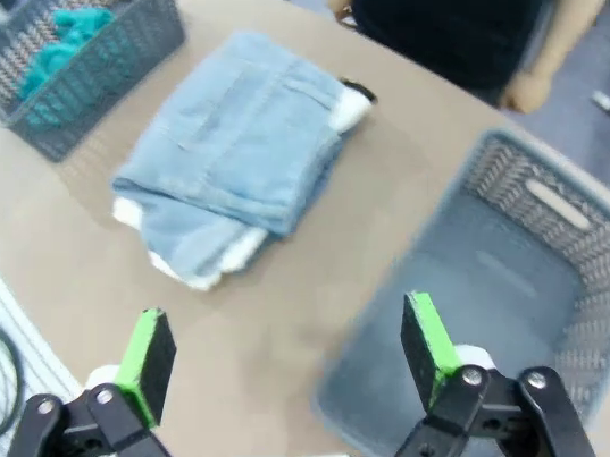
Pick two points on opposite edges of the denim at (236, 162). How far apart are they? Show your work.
Physical size ≈ 18.9 cm
Opposite edges: (159, 110), (303, 208)
Size in pixels = √((303 − 159)² + (208 − 110)²) = 174 px
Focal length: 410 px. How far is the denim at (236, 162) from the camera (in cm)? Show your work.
Distance = focal length × physical size ÷ size in pixels = 410 × 18.9 ÷ 174 = 44.5 cm
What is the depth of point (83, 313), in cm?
43.7
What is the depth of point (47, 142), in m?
0.47
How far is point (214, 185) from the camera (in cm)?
39.5
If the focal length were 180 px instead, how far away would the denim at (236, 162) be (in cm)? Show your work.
Distance = focal length × physical size ÷ size in pixels = 180 × 18.9 ÷ 174 = 19.6 cm
